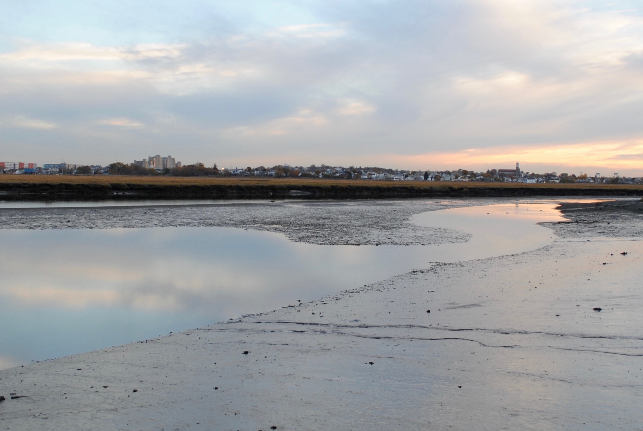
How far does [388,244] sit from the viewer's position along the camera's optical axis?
23596 millimetres

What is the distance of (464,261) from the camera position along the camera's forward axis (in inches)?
735

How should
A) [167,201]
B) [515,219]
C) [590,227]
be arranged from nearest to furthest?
[590,227] < [515,219] < [167,201]

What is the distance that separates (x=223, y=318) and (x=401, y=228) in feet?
68.0

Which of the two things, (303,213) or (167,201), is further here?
(167,201)

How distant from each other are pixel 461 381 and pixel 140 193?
234ft

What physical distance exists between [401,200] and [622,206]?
25143 mm

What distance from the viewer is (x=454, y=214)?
149ft

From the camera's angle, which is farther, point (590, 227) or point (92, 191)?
point (92, 191)

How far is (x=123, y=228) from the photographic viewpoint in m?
29.8

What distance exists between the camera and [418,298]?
12813mm

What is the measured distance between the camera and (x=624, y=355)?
8446mm

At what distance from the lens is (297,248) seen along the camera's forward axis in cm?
2215

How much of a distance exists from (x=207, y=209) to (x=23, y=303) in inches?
1348

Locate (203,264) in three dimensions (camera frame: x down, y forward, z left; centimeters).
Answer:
(151, 1852, 370)

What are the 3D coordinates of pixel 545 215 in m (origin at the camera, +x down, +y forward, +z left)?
(-0.02, 44.35, -16.88)

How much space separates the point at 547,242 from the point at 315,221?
14.5 meters

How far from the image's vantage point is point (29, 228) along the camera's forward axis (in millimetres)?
28610

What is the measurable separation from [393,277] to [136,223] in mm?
20905

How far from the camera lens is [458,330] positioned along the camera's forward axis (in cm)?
1002

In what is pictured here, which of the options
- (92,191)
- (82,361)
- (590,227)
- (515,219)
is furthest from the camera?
(92,191)

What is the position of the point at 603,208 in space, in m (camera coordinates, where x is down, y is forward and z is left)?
(-0.63, 50.65, -24.29)
